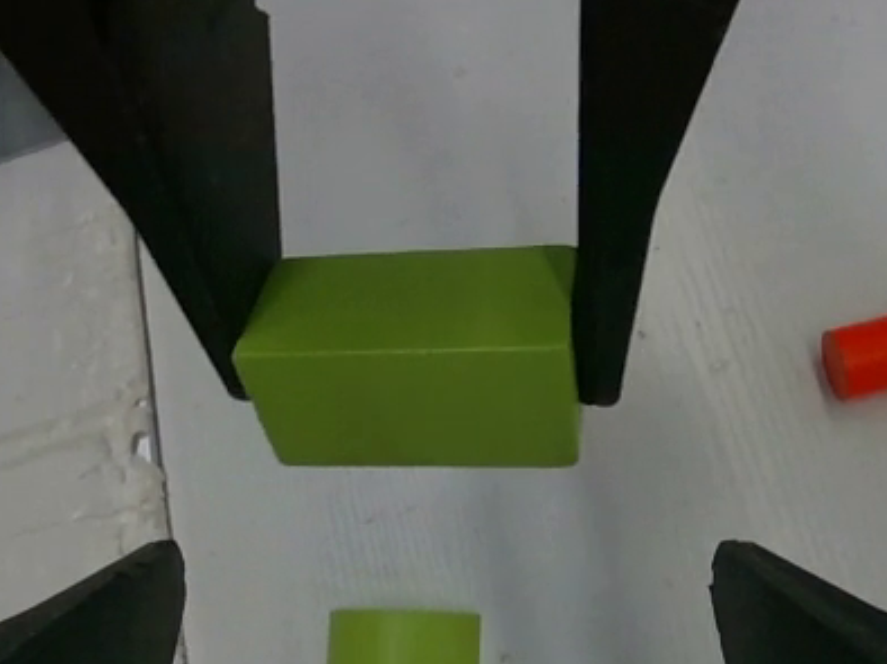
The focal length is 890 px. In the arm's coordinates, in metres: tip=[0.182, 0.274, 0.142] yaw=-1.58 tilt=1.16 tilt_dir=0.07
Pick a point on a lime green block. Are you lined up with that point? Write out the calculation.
Lime green block: pixel (401, 359)
Spot straight below the gripper: (540, 612)
Gap right in the picture ≈ -0.004 m
Gap up in the picture ≈ 0.025 m
Picture right, in the arm's axes = (cos(yaw), sin(yaw)) = (cos(-1.58), sin(-1.58)) = (-0.009, -1.000)
Picture up, in the arm's axes = (-sin(yaw), cos(yaw)) = (1.000, -0.009)
Move = gap right * picture right + gap up * picture up = -0.004 * (-0.009, -1.000) + 0.025 * (1.000, -0.009) = (0.025, 0.004) m
New position = tip + move = (0.182, 0.274) + (0.025, 0.004) = (0.207, 0.278) m
Distance to move = sqrt(0.025^2 + 0.004^2) = 0.025 m
Lined up (within 0.02 m)? 0.025 >= 0.02, so no
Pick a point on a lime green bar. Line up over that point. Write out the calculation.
Lime green bar: pixel (386, 647)
Spot straight below the gripper: (540, 612)
Gap right in the picture ≈ -0.050 m
Gap up in the picture ≈ -0.012 m
Picture right, in the arm's axes = (cos(yaw), sin(yaw)) = (cos(-1.58), sin(-1.58)) = (-0.009, -1.000)
Picture up, in the arm's axes = (-sin(yaw), cos(yaw)) = (1.000, -0.009)
Move = gap right * picture right + gap up * picture up = -0.050 * (-0.009, -1.000) + (-0.012) * (1.000, -0.009) = (-0.012, 0.050) m
New position = tip + move = (0.182, 0.274) + (-0.012, 0.050) = (0.170, 0.324) m
Distance to move = sqrt((-0.012)^2 + 0.050^2) = 0.051 m
Lined up to begin with (within 0.02 m)? 0.051 >= 0.02, so no
